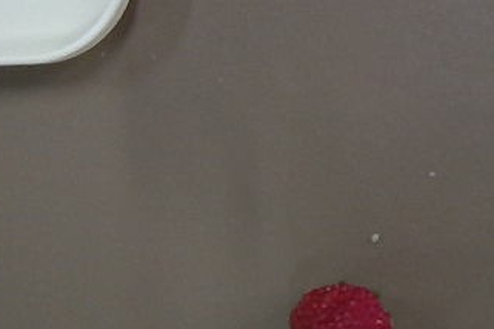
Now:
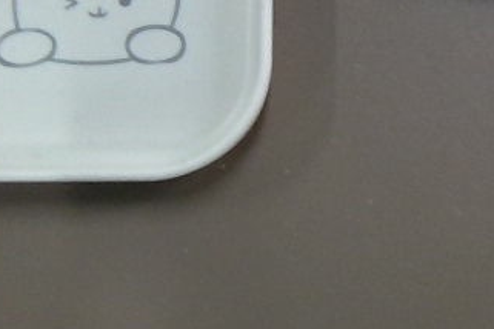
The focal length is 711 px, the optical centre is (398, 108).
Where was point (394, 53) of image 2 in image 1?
out of view
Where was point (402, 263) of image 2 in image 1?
[246, 129]
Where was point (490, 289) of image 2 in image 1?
[316, 148]
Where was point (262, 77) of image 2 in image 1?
out of view
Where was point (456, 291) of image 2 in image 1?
[289, 150]
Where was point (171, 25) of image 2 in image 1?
out of view
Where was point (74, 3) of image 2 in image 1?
out of view
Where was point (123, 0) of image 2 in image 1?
out of view
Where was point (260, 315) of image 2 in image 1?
[133, 174]
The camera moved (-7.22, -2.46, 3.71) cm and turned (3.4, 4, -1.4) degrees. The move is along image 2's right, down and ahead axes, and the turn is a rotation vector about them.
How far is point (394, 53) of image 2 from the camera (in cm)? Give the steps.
Same point in image 1: out of view, so can't triangulate
Estimated depth ≈ 21.6 cm
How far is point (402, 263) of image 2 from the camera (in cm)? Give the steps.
Same point in image 1: (246, 129)
Lens distortion: small
Corrected for the turn = (246, 129) rotated by (-3.4, -4, 1.4) degrees = (192, 168)
Parallax in x = 192 - 402 = -210 px
Pixels from centre = 192 - 398 = -206 px
Depth = (focal length * move right - pixels from centre * move ahead) / parallax = (711 * (-7.22) - (-206) * 3.71) / (-210) = (-5133.42 - (-764.26)) / (-210) = -4369.16 / (-210) = 20.8 cm
